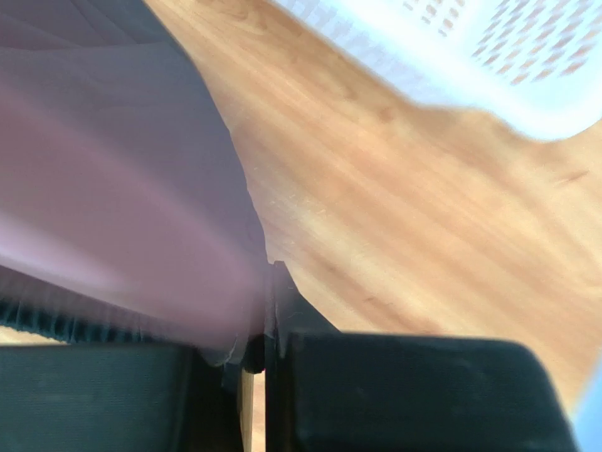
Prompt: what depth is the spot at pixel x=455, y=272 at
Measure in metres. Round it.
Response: Estimated at 0.31 metres.

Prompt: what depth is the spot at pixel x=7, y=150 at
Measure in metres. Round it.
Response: Estimated at 0.21 metres.

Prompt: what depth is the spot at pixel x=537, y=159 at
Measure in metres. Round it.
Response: Estimated at 0.33 metres.

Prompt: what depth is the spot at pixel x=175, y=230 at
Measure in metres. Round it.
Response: Estimated at 0.24 metres.

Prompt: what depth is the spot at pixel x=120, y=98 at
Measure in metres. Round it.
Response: Estimated at 0.23 metres.

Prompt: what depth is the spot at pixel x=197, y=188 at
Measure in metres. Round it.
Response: Estimated at 0.25 metres.

